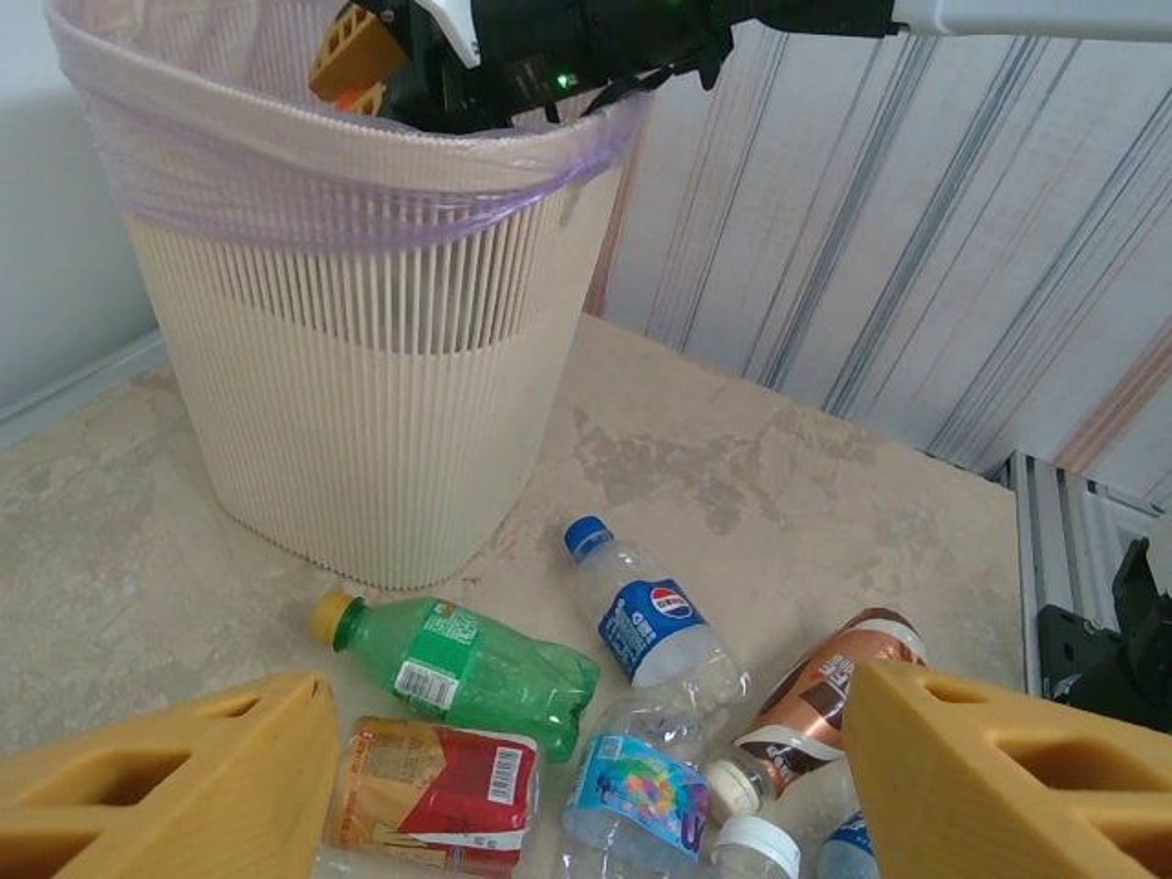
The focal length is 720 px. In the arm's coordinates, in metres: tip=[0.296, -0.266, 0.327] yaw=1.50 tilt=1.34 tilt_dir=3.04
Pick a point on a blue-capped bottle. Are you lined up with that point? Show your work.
Blue-capped bottle: at (641, 623)
Going straight down, the gripper lands: below the image
Offset right in the image ≈ 0.077 m
Offset up in the image ≈ 0.204 m
Image right, in the arm's axes = (cos(yaw), sin(yaw)) = (cos(1.50), sin(1.50)) = (0.071, 0.997)
Image up, in the arm's axes = (-sin(yaw), cos(yaw)) = (-0.997, 0.071)
Move = offset right × image right + offset up × image up = 0.077 × (0.071, 0.997) + 0.204 × (-0.997, 0.071) = (-0.198, 0.091) m
New position = tip + move = (0.296, -0.266) + (-0.198, 0.091) = (0.098, -0.175) m
Length of the move = √((-0.198)² + 0.091²) = 0.218 m
Lined up (within 0.02 m)? 0.218 ≥ 0.02, so no
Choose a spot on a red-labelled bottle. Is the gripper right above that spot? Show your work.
Red-labelled bottle: at (431, 792)
Going straight down, the gripper lands: below the image
Offset right in the image ≈ -0.028 m
Offset up in the image ≈ 0.094 m
Image right, in the arm's axes = (cos(yaw), sin(yaw)) = (cos(1.50), sin(1.50)) = (0.071, 0.997)
Image up, in the arm's axes = (-sin(yaw), cos(yaw)) = (-0.997, 0.071)
Move = offset right × image right + offset up × image up = -0.028 × (0.071, 0.997) + 0.094 × (-0.997, 0.071) = (-0.096, -0.021) m
New position = tip + move = (0.296, -0.266) + (-0.096, -0.021) = (0.200, -0.287) m
Length of the move = √((-0.096)² + (-0.021)²) = 0.098 m
Lined up (within 0.02 m)? 0.098 ≥ 0.02, so no
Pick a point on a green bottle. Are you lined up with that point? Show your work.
Green bottle: at (458, 656)
Going straight down, the gripper lands: below the image
Offset right in the image ≈ -0.025 m
Offset up in the image ≈ 0.164 m
Image right, in the arm's axes = (cos(yaw), sin(yaw)) = (cos(1.50), sin(1.50)) = (0.071, 0.997)
Image up, in the arm's axes = (-sin(yaw), cos(yaw)) = (-0.997, 0.071)
Move = offset right × image right + offset up × image up = -0.025 × (0.071, 0.997) + 0.164 × (-0.997, 0.071) = (-0.165, -0.013) m
New position = tip + move = (0.296, -0.266) + (-0.165, -0.013) = (0.131, -0.279) m
Length of the move = √((-0.165)² + (-0.013)²) = 0.166 m
Lined up (within 0.02 m)? 0.166 ≥ 0.02, so no
